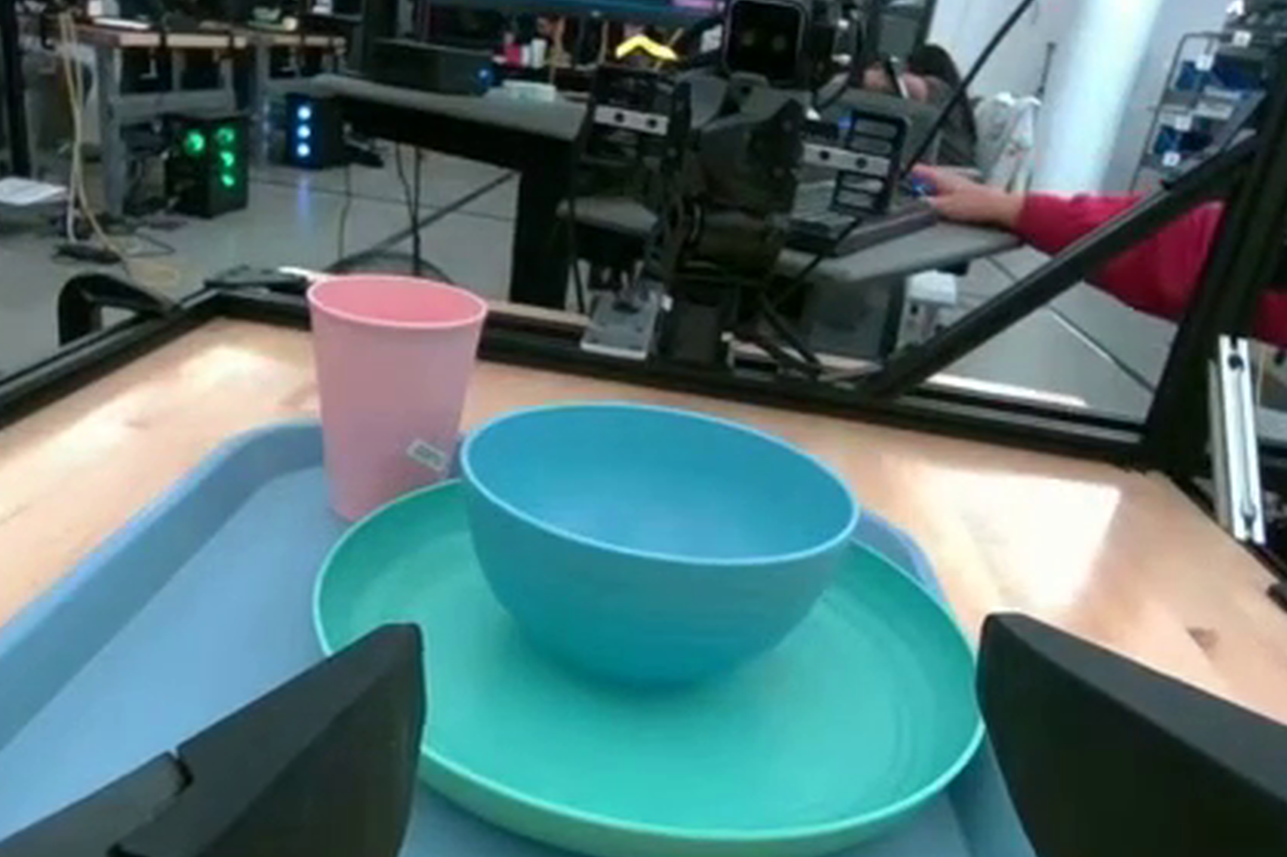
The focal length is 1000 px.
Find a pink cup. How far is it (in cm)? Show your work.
Position in the image: (385, 354)
Endpoints: (320, 397), (465, 397)
Size in pixels = 465 - 320 = 145 px
Physical size ~ 6.8 cm
Distance from the camera = focal length * physical size / size in pixels = 1000 * 6.8 / 145 = 46.9 cm
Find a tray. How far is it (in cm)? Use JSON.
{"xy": [167, 634], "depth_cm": 40.3}
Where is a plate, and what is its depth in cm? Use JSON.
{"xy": [738, 772], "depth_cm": 36.8}
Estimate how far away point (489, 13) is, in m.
1.320
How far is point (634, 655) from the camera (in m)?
0.372
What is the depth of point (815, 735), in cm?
38.8
